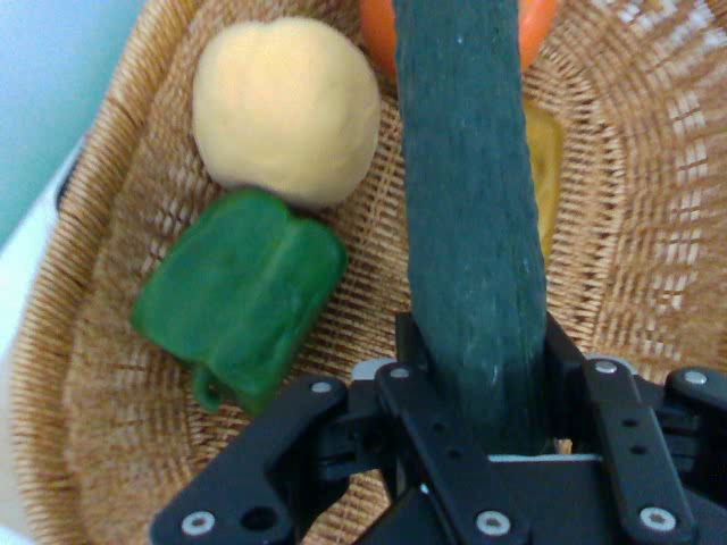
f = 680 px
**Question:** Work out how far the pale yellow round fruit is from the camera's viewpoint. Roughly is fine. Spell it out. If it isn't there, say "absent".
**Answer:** twenty-six centimetres

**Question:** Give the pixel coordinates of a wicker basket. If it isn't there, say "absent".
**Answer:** column 90, row 375

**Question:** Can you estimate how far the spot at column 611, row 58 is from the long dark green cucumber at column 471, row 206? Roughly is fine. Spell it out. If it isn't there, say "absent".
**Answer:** twenty-one centimetres

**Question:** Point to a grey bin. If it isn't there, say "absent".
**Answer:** absent

